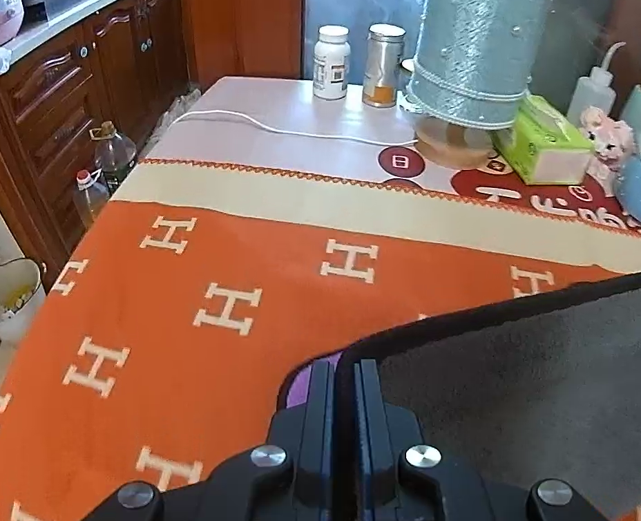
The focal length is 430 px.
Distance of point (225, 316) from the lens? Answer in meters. 0.330
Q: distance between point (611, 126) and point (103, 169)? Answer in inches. 58.5
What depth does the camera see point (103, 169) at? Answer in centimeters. 135.9
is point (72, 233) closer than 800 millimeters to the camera no
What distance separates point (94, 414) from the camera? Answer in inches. 10.4
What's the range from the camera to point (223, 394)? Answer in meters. 0.286
